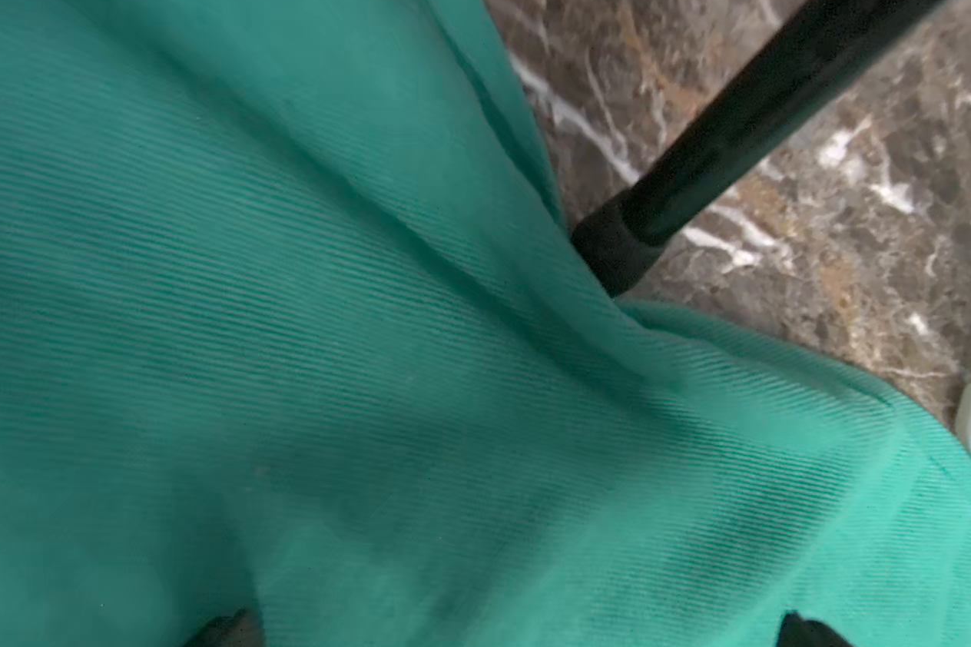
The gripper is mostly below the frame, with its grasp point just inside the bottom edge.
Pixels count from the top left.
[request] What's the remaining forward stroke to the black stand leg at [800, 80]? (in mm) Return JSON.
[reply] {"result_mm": 20}
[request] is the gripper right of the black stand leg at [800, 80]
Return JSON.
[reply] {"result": false}
